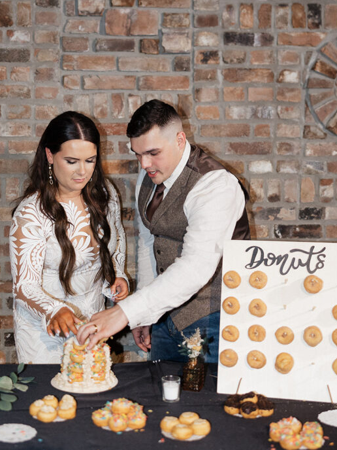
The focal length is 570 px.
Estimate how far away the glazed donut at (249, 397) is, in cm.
157.4
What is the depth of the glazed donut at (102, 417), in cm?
148.7
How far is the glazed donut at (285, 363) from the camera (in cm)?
162.2
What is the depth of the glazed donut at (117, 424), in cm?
145.4
